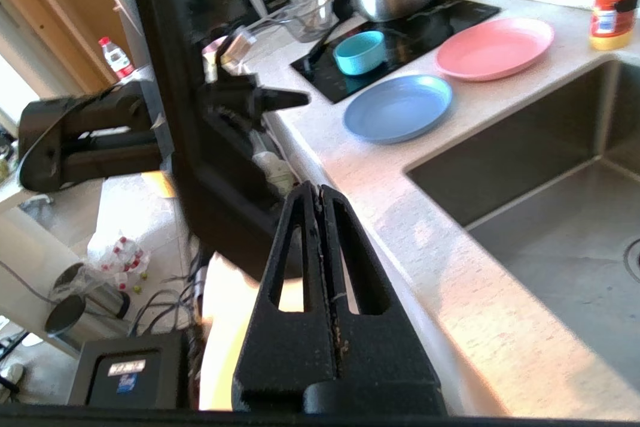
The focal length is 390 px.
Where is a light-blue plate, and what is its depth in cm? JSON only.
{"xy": [396, 110], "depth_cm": 75.5}
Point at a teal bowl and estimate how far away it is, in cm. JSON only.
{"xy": [359, 51], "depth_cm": 91.8}
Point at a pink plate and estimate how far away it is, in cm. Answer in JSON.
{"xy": [492, 50], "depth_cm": 76.7}
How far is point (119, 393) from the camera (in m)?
0.46
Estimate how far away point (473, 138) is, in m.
0.65
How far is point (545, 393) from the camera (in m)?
0.36
